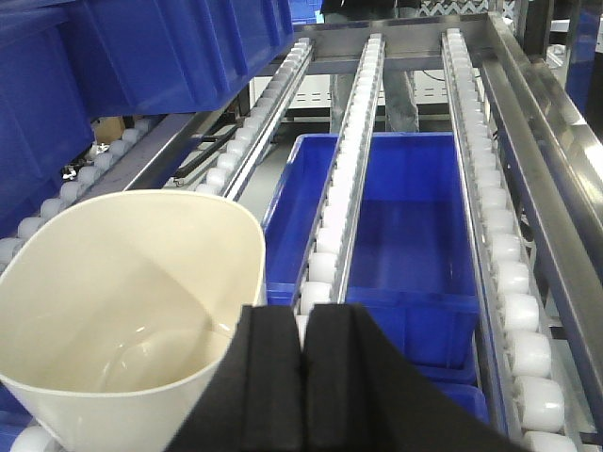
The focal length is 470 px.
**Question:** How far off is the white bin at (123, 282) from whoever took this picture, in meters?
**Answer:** 0.326 meters.

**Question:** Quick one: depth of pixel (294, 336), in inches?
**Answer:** 3.9 inches.

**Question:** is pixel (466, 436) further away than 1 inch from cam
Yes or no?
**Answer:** Yes.

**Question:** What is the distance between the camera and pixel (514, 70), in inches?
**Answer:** 27.2 inches.

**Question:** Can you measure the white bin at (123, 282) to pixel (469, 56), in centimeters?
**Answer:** 79.4 centimeters.

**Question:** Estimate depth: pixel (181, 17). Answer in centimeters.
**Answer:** 55.6 centimeters.

